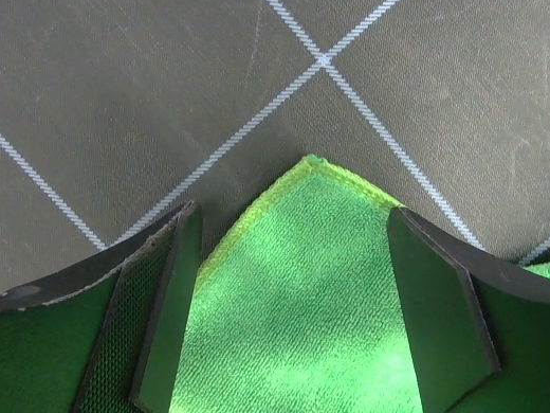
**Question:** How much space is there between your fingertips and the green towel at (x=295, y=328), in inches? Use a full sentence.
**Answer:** The distance from the fingertips to the green towel at (x=295, y=328) is 1.8 inches.

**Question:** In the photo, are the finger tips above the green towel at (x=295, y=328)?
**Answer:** Yes.

